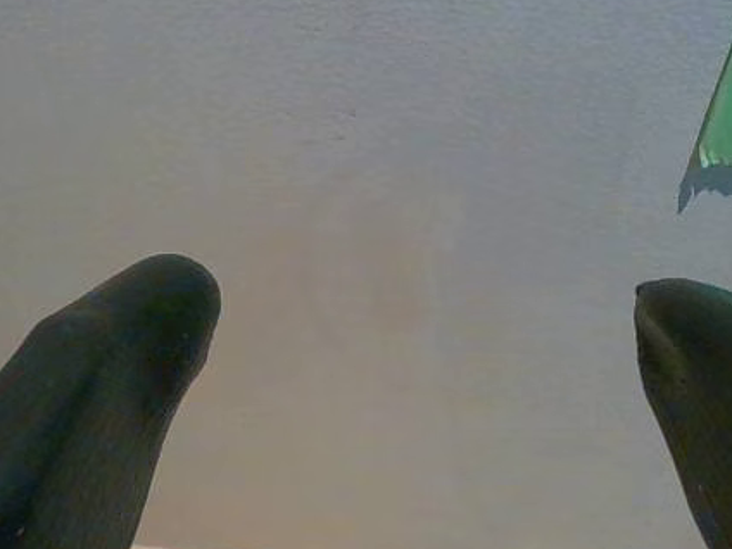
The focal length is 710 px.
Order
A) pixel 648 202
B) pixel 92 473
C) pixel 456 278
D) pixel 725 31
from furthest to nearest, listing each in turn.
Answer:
1. pixel 456 278
2. pixel 648 202
3. pixel 725 31
4. pixel 92 473

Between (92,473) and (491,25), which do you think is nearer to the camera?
(92,473)

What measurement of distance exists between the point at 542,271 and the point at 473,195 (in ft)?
0.157

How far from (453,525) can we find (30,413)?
487mm

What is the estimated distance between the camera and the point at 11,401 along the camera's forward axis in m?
0.065

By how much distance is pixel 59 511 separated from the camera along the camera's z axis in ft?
0.209

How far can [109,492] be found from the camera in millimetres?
72

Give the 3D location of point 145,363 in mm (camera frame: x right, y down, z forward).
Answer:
(-25, 10, 80)

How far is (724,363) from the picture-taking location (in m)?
0.081

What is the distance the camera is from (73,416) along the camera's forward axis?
66mm

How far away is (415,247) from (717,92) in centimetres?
12.5

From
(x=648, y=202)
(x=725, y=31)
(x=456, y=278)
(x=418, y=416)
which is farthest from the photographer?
(x=418, y=416)

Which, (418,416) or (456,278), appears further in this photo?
(418,416)

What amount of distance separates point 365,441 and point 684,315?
0.351 metres

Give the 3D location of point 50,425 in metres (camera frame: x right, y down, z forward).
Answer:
(-0.028, 0.014, 0.064)

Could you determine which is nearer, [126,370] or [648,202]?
[126,370]

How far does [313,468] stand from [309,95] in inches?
12.11

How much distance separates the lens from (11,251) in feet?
1.145

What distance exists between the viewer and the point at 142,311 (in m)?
0.083

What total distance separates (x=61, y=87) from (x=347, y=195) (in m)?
0.115

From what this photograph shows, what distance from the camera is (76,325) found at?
75 mm

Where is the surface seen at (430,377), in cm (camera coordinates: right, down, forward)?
(3.2, 5.1, 35.7)

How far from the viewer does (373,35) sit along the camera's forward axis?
0.706 feet
